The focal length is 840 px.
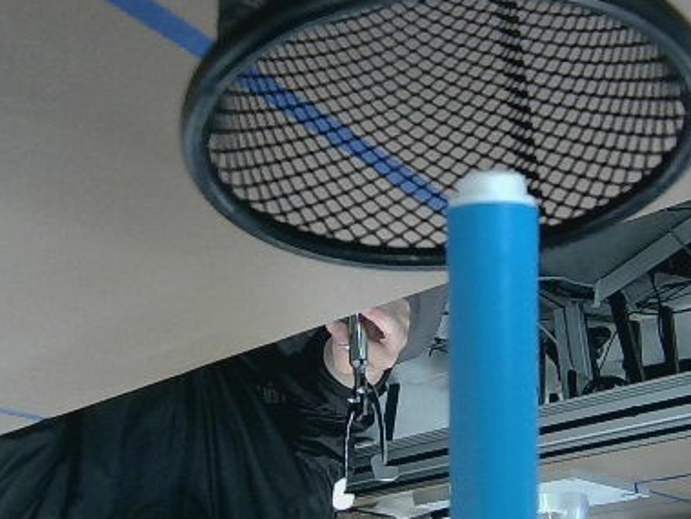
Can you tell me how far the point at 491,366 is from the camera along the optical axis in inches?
4.89

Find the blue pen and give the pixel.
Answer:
(493, 461)

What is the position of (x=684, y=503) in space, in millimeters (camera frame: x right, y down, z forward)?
(561, 404, 1333)

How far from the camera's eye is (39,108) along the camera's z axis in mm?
296

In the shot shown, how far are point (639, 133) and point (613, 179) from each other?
1.1 centimetres

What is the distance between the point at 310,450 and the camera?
1.091m

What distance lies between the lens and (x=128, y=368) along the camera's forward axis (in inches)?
21.57

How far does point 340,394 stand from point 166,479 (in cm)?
25.4

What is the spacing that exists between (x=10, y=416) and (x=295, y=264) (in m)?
0.340

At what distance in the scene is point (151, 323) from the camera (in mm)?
477

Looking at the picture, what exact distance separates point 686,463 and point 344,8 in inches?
41.95

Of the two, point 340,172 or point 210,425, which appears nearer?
point 340,172

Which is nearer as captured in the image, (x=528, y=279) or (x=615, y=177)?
(x=528, y=279)

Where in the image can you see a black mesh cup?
(450, 79)

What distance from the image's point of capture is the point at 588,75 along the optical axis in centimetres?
17.0

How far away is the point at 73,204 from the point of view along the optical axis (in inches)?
14.00

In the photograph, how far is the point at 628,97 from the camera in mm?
161

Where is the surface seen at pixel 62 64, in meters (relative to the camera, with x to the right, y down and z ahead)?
(-0.088, -0.061, 0.276)
